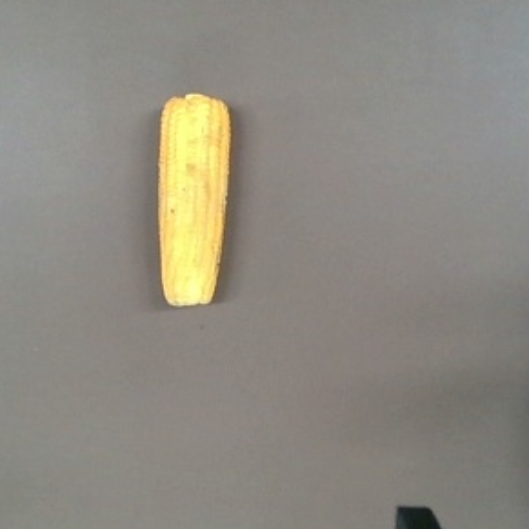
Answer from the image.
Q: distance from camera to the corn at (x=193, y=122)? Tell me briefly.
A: The corn at (x=193, y=122) sits 50.2 centimetres from the camera.
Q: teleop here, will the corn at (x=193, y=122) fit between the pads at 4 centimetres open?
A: no
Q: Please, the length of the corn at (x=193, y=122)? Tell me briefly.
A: Along its longest axis, the corn at (x=193, y=122) measures 15.2 centimetres.
